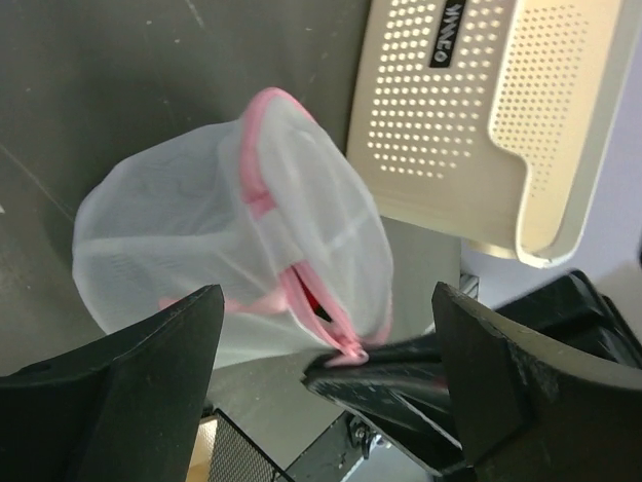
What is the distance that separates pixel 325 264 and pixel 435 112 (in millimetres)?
237

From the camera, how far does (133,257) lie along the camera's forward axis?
20.4cm

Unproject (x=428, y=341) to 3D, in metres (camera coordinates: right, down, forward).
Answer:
(0.048, 0.044, 0.176)

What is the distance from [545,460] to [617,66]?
56.7 centimetres

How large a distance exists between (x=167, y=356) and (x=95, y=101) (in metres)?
0.221

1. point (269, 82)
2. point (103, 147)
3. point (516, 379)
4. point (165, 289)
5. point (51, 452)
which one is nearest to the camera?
point (51, 452)

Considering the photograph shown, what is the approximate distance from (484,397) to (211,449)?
0.346 meters

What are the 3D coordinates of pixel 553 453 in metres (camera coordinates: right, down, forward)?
(0.040, 0.037, 0.069)

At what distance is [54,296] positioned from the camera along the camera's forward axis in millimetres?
263

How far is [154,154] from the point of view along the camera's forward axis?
0.272 m

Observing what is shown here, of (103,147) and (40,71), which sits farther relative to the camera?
(103,147)

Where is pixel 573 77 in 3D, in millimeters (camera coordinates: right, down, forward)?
(322, -208, 504)

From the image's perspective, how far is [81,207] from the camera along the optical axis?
254 millimetres

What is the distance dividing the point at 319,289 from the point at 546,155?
0.482 metres

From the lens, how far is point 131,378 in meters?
0.082

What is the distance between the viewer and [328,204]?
0.188 metres

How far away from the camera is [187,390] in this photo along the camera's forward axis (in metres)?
0.112

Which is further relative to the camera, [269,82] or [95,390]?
[269,82]

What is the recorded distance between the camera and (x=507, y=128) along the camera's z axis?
558 millimetres

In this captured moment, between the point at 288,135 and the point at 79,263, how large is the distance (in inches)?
5.57

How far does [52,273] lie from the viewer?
25.9 cm

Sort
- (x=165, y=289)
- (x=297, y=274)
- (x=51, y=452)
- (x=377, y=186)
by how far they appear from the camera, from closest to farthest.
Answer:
(x=51, y=452) → (x=297, y=274) → (x=165, y=289) → (x=377, y=186)

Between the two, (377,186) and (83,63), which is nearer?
(83,63)
